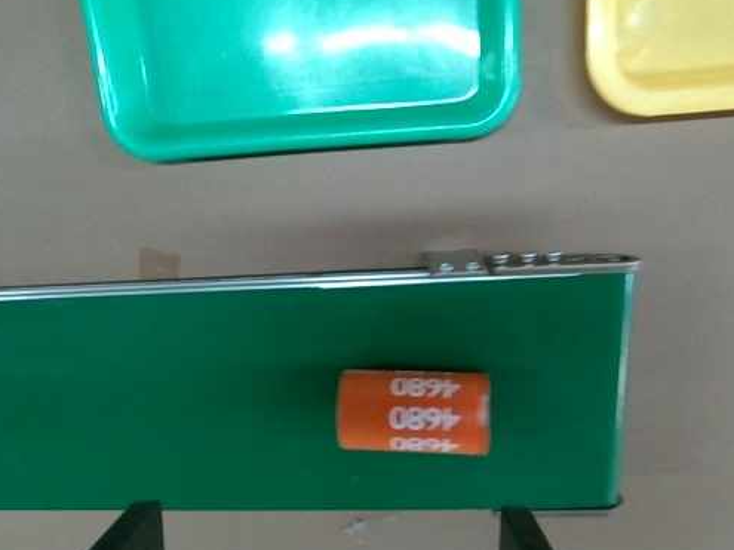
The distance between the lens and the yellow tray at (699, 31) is 33 cm.
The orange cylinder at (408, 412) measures 4 cm across.
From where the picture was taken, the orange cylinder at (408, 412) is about 30 cm away.
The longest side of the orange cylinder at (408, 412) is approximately 8 cm.
